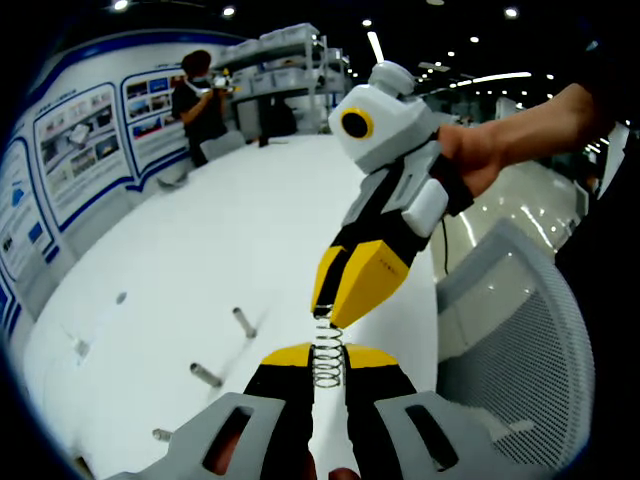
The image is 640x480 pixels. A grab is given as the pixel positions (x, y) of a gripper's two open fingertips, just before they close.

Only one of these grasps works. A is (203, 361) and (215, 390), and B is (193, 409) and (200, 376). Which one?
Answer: A

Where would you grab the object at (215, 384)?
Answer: [[203, 393], [209, 360]]

